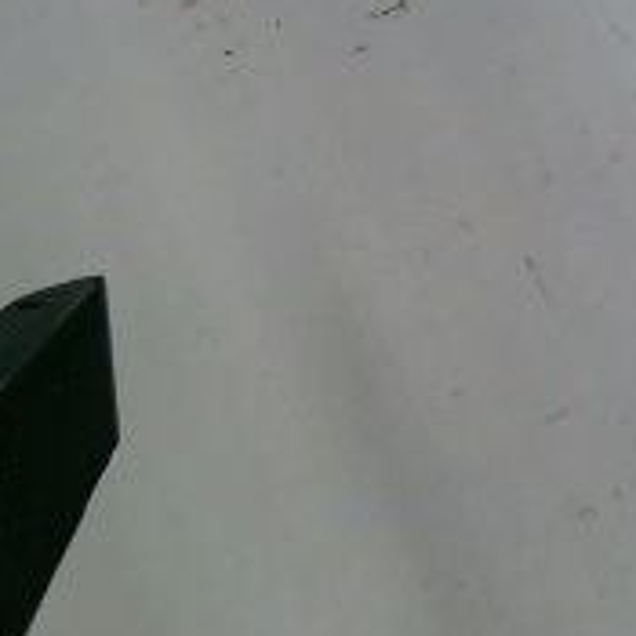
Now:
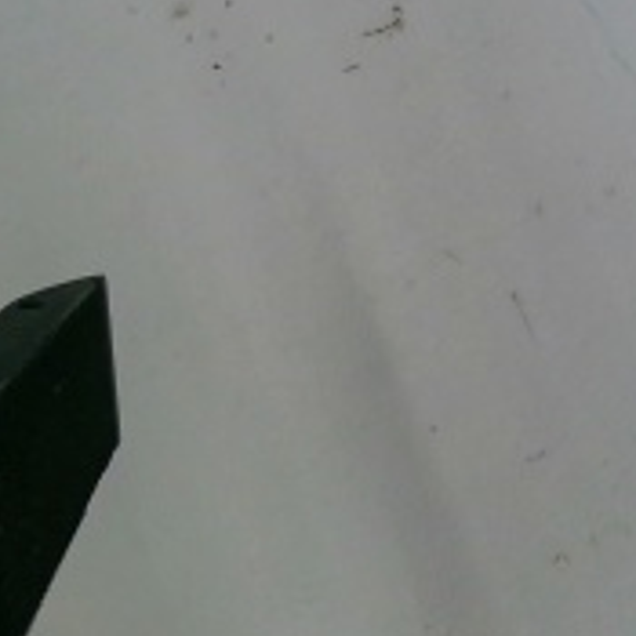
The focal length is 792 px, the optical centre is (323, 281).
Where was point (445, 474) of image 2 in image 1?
[470, 436]
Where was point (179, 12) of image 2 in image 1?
[189, 2]
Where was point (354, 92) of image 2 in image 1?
[363, 72]
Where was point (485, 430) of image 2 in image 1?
[507, 392]
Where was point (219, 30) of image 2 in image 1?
[229, 18]
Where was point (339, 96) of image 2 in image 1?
[349, 77]
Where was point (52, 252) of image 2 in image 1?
[76, 240]
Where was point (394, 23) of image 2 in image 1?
[399, 5]
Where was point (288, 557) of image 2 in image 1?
[322, 524]
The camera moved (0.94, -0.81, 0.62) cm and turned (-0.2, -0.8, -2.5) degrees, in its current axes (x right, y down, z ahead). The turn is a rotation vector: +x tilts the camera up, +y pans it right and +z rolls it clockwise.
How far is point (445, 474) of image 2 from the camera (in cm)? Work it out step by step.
In image 1: (470, 436)
Lens distortion: small
Without the rotation = (470, 436) rotated by (0.2, 0.8, 2.5) degrees = (474, 440)
Disparity in y = 440 - 474 = -34 px
Pixels from centre = 440 - 281 = 159 px
Depth = (focal length * move down - pixels from centre * move ahead) / disparity = (792 * (-0.81) - 159 * 0.62) / (-34) = (-641.52 - 98.58) / (-34) = -740.1 / (-34) = 21.8 cm
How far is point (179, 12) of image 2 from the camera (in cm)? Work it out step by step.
In image 1: (189, 2)
Lens distortion: small
Without the rotation = (189, 2) rotated by (0.2, 0.8, 2.5) degrees = (213, -6)
Disparity in x = 213 - 179 = 34 px
Pixels from centre = 213 - 323 = -110 px
Depth = (focal length * move right - pixels from centre * move ahead) / disparity = (792 * 0.94 - (-110) * 0.62) / 34 = (744.48 - (-68.2)) / 34 = 812.68 / 34 = 23.9 cm
